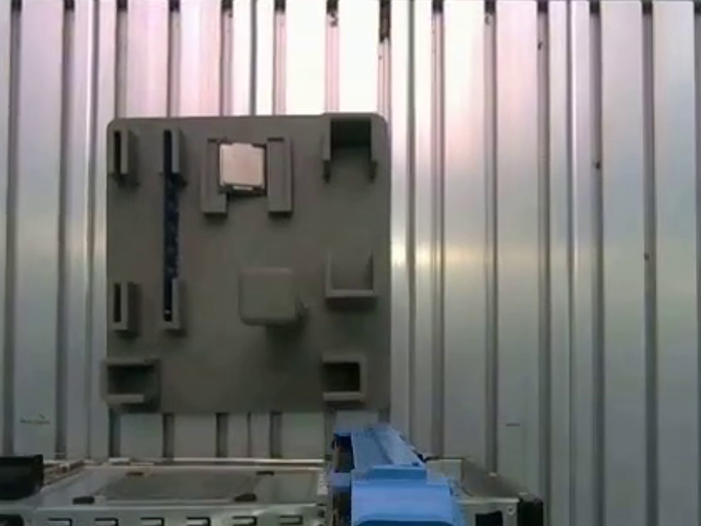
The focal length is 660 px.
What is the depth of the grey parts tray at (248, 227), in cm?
48.7
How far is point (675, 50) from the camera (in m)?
0.499
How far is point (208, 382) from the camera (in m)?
0.483
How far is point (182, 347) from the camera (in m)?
0.483
